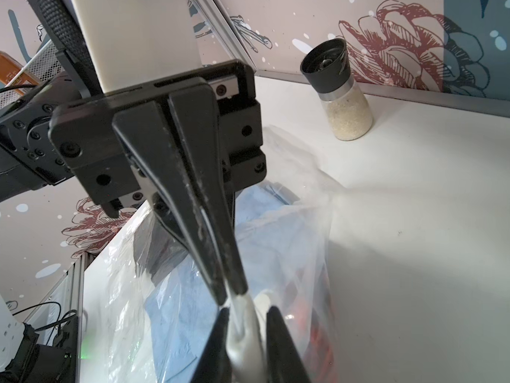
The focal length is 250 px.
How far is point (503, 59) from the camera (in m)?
0.301
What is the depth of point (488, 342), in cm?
20.1
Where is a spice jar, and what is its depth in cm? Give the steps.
Pixel: (325, 69)
Opposite edges: (319, 45), (353, 139)
Span in the image = sqrt((353 - 319)^2 + (139 - 45)^2) = 100 px
Real span ≈ 13.6 cm
Distance from the camera = focal length * real span / span in the image = 250 * 13.6 / 100 = 34.0 cm
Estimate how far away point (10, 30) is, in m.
0.534
